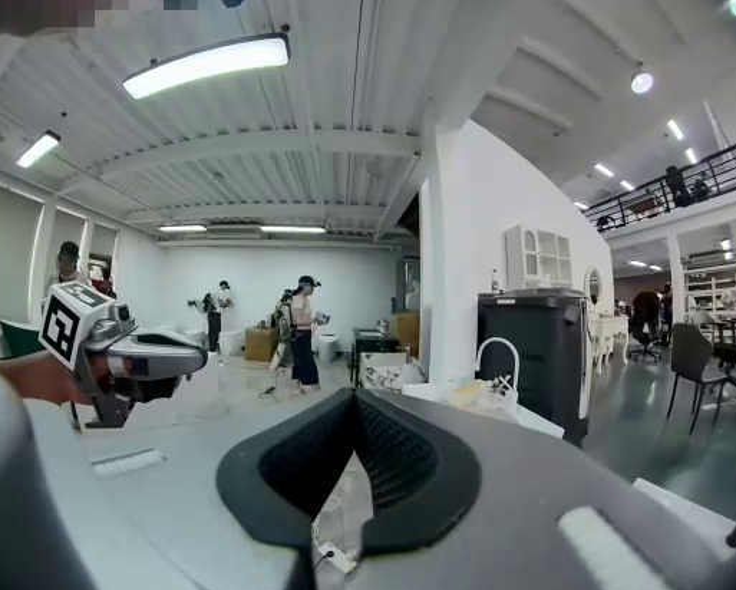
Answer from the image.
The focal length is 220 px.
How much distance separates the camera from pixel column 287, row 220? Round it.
Approximately 152in.
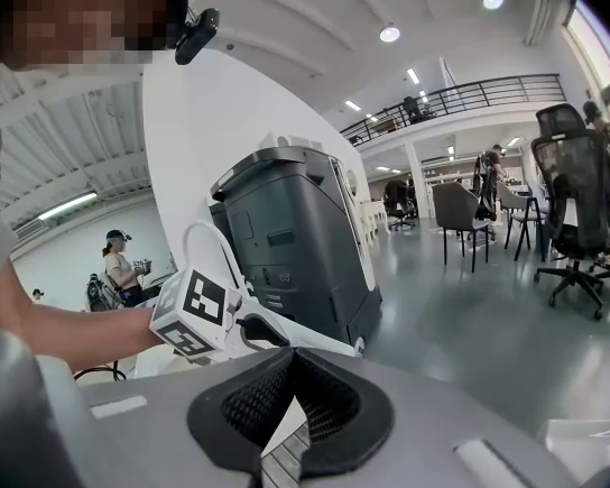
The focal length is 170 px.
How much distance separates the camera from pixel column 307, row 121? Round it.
Approximately 107in.
